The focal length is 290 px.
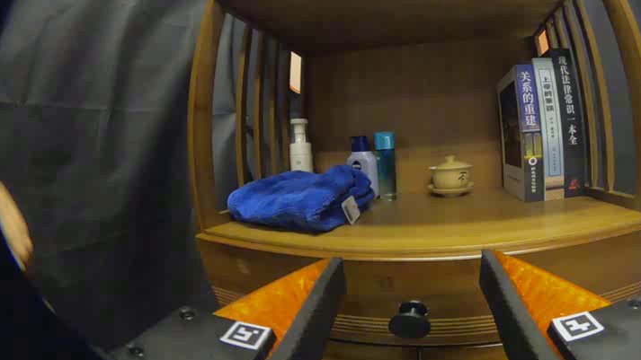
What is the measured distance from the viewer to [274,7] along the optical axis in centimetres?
43.0

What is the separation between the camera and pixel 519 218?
12.22 inches

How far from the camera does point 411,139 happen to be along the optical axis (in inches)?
24.89

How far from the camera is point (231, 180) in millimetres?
1275

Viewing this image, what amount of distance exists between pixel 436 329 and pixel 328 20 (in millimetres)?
593

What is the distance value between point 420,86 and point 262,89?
0.352m

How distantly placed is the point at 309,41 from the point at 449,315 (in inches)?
25.13

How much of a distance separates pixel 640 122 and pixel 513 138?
0.256 meters

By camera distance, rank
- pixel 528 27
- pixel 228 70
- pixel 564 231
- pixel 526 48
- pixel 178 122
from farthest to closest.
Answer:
pixel 228 70 → pixel 178 122 → pixel 526 48 → pixel 528 27 → pixel 564 231

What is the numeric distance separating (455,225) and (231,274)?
0.302 metres

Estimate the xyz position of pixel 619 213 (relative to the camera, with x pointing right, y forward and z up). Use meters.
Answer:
(0.339, 0.211, -0.066)

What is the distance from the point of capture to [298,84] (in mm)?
677

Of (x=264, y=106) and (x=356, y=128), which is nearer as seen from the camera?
(x=264, y=106)

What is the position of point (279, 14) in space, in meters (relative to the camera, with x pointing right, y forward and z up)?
(-0.099, 0.457, 0.332)

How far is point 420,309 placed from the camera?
25.0 cm

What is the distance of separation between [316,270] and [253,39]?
53.2 cm

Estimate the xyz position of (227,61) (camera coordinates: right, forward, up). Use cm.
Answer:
(-47.6, 124.9, 60.3)

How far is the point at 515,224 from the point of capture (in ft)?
0.960

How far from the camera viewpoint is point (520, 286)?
0.092 meters

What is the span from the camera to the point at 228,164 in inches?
50.26

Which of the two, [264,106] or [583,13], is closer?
[583,13]

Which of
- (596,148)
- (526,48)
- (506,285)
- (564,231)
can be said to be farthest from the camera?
(526,48)

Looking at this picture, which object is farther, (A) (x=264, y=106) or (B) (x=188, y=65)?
(B) (x=188, y=65)
